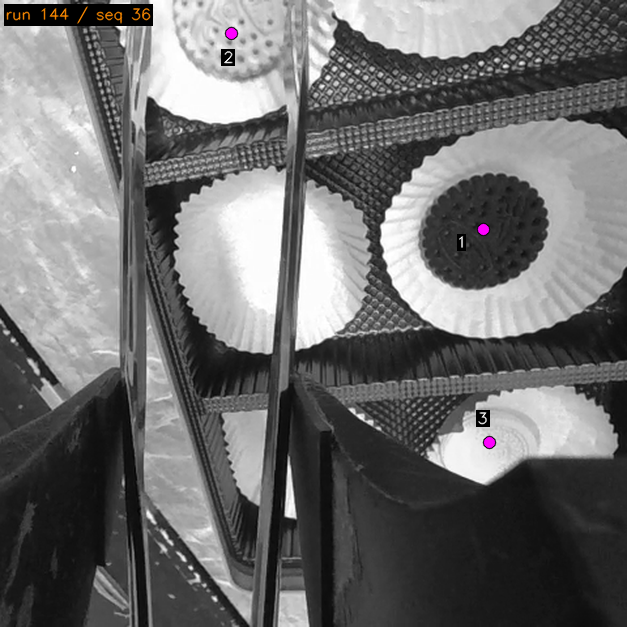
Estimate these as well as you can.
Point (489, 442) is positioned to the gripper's right.
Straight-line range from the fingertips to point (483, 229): 14.7 cm.
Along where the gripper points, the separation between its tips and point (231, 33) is 13.4 cm.
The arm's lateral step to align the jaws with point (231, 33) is 0.5 cm to the right.
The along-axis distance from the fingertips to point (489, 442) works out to 4.9 cm.
